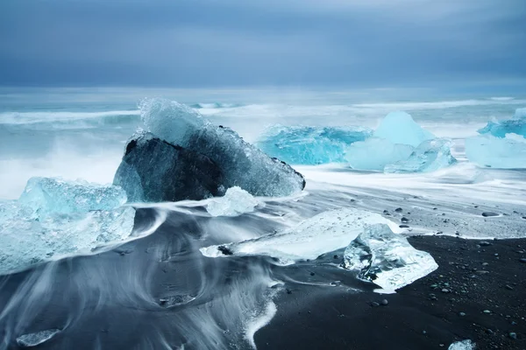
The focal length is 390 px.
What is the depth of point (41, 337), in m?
1.847
